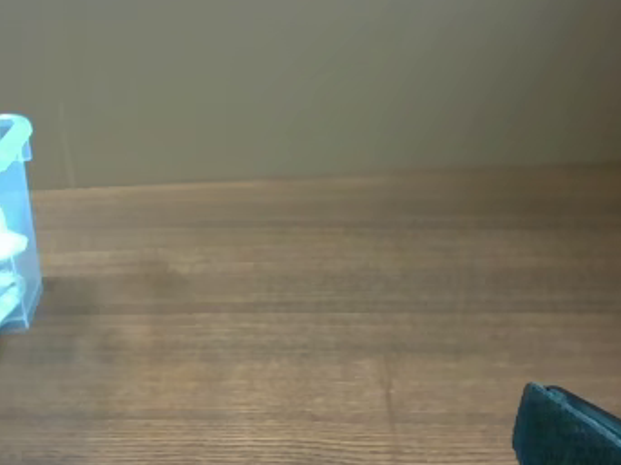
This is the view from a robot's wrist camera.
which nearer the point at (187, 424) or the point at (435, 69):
The point at (187, 424).
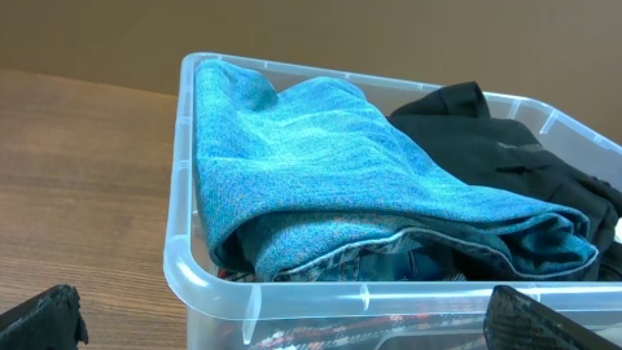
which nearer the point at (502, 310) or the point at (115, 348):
The point at (502, 310).
